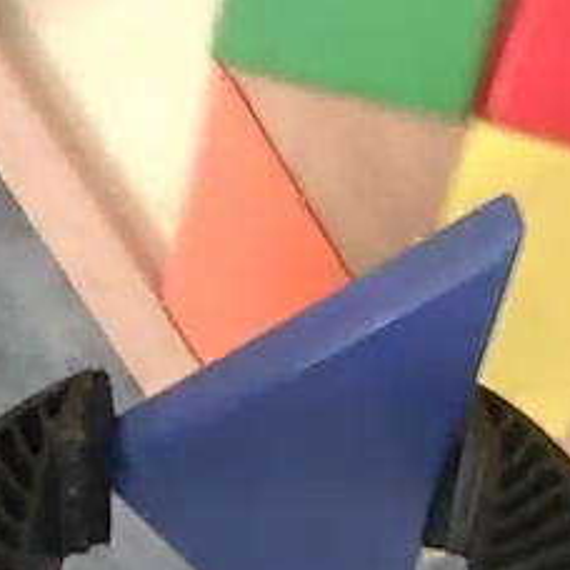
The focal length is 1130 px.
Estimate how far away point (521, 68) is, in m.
0.154
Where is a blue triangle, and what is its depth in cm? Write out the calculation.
Pixel: (288, 463)
Opposite edges: (187, 380), (443, 464)
Size in pixels = √((443 - 187)² + (464 - 380)²) = 269 px
Real size ≈ 2.9 cm
Distance = focal length × real size / size in pixels = 1130 × 2.9 / 269 = 12.2 cm
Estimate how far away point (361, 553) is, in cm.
12.8
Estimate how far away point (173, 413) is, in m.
0.119
